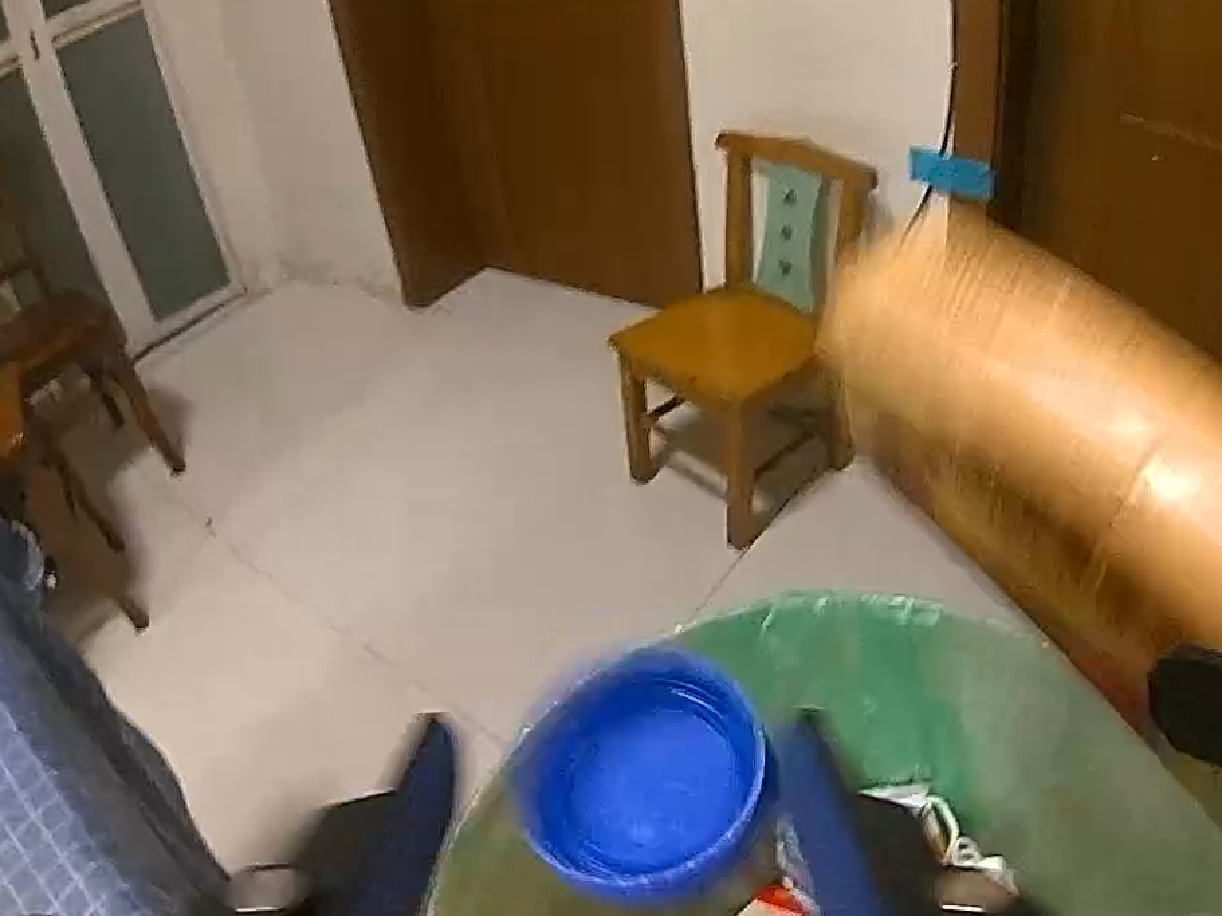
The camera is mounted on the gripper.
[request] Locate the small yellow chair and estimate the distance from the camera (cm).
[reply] column 730, row 360, 115.0 cm
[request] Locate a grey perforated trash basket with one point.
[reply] not in view
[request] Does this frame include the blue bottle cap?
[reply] yes
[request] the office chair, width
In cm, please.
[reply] office chair not found
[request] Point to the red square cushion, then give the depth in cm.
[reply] red square cushion not found
